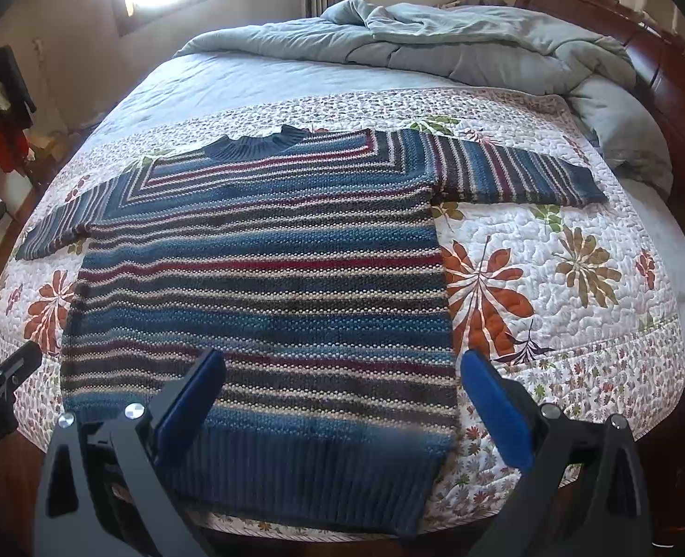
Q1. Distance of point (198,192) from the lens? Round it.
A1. I'd estimate 15 inches.

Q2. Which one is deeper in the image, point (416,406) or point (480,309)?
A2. Probably point (480,309).

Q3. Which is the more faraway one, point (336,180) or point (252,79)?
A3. I think point (252,79).

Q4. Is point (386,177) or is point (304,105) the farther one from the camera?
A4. Point (304,105) sits farther back.

